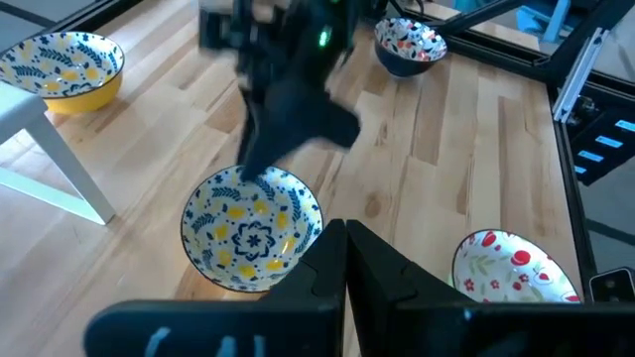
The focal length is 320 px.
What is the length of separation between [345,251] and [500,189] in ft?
1.373

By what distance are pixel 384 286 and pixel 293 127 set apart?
0.491 feet

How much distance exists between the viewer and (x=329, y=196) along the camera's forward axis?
37.6cm

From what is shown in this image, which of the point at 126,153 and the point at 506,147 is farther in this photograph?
the point at 506,147

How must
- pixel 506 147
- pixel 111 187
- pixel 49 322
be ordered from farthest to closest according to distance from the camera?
pixel 506 147, pixel 111 187, pixel 49 322

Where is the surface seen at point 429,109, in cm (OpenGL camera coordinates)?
(17.1, 11.2, -50.2)

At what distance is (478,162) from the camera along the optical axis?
0.451 meters

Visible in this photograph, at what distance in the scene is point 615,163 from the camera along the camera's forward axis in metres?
0.655

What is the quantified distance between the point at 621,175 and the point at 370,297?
216.6cm

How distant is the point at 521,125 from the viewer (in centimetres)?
51.7

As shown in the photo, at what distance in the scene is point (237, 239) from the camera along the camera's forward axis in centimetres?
30.8

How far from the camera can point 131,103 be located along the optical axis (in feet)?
1.343

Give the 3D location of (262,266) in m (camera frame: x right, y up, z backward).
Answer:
(-0.054, -0.081, -0.304)

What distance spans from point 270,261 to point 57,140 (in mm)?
193

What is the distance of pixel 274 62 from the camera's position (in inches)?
9.48

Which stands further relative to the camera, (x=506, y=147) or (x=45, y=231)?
(x=506, y=147)

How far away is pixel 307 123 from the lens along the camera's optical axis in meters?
0.202
